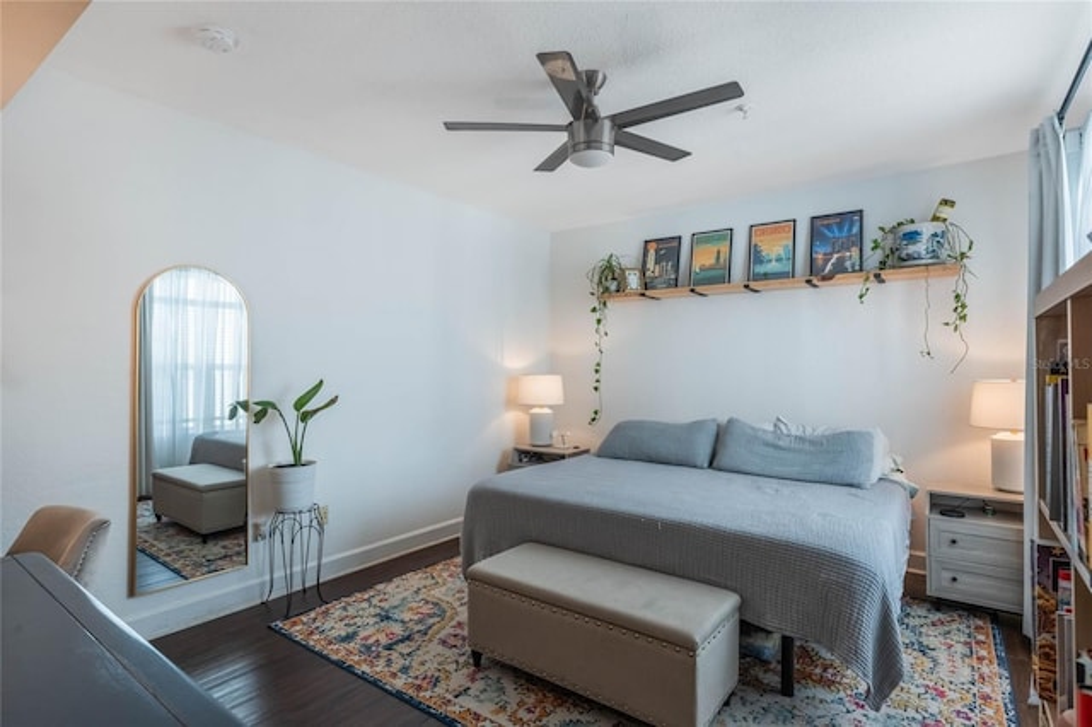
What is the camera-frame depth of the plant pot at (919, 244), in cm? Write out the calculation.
Opposite edges: (890, 243), (948, 243)
Physical span across the view ≈ 34.6 cm
Apparent span = 948 − 890 = 58 px
Focal length ≈ 570 px
Depth = focal length × physical span / apparent span = 570 × 34.6 / 58 = 340.0 cm
